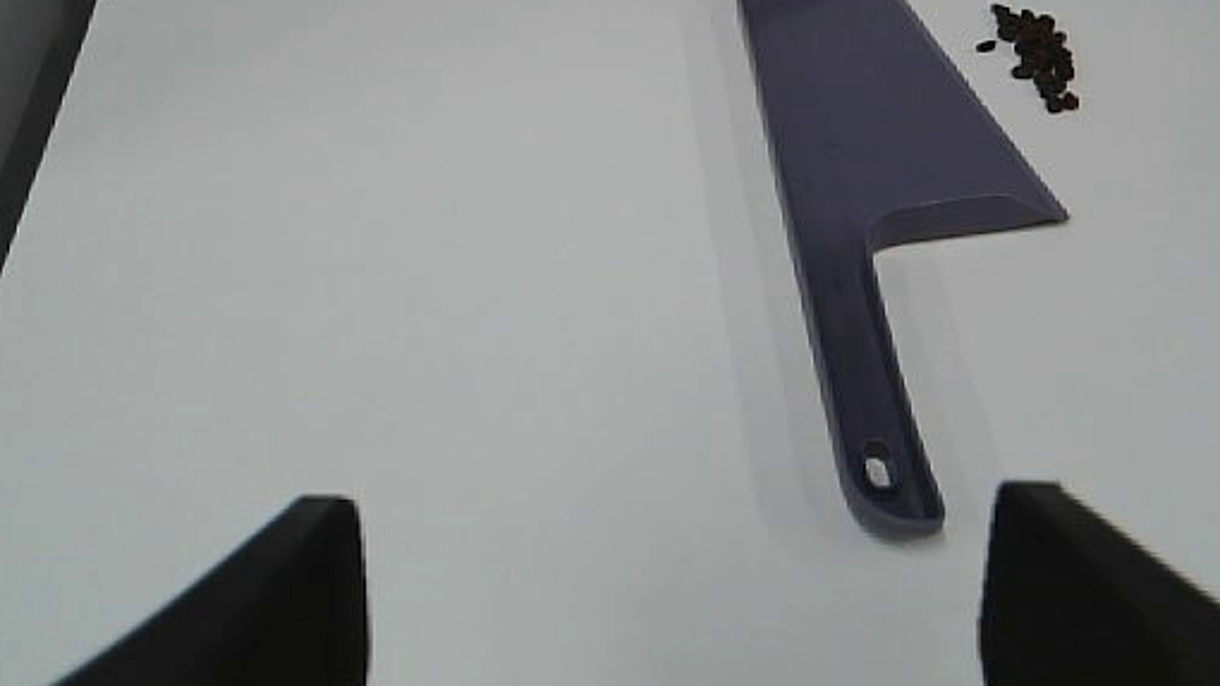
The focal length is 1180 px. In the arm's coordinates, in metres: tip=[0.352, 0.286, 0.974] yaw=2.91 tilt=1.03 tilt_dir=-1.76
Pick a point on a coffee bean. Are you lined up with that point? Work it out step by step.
Coffee bean: at (1032, 53)
Where the gripper would land if lowered vertically: below the picture
Error right in the picture ≈ 0.147 m
Error up in the picture ≈ 0.342 m
Picture right, in the arm's axes = (cos(yaw), sin(yaw)) = (cos(2.91), sin(2.91)) = (-0.973, 0.230)
Picture up, in the arm's axes = (-sin(yaw), cos(yaw)) = (-0.230, -0.973)
Move = error right × picture right + error up × picture up = 0.147 × (-0.973, 0.230) + 0.342 × (-0.230, -0.973) = (-0.222, -0.299) m
New position = tip + move = (0.352, 0.286) + (-0.222, -0.299) = (0.130, -0.013) m
Distance to move = √((-0.222)² + (-0.299)²) = 0.372 m
Lined up (within 0.02 m)? 0.372 ≥ 0.02, so no
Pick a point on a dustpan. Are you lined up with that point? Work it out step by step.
Dustpan: at (864, 147)
Where the gripper would land if lowered vertically: below the picture
Error right in the picture ≈ 0.069 m
Error up in the picture ≈ 0.291 m
Picture right, in the arm's axes = (cos(yaw), sin(yaw)) = (cos(2.91), sin(2.91)) = (-0.973, 0.230)
Picture up, in the arm's axes = (-sin(yaw), cos(yaw)) = (-0.230, -0.973)
Move = error right × picture right + error up × picture up = 0.069 × (-0.973, 0.230) + 0.291 × (-0.230, -0.973) = (-0.134, -0.267) m
New position = tip + move = (0.352, 0.286) + (-0.134, -0.267) = (0.218, 0.019) m
Distance to move = √((-0.134)² + (-0.267)²) = 0.299 m
Lined up (within 0.02 m)? 0.299 ≥ 0.02, so no
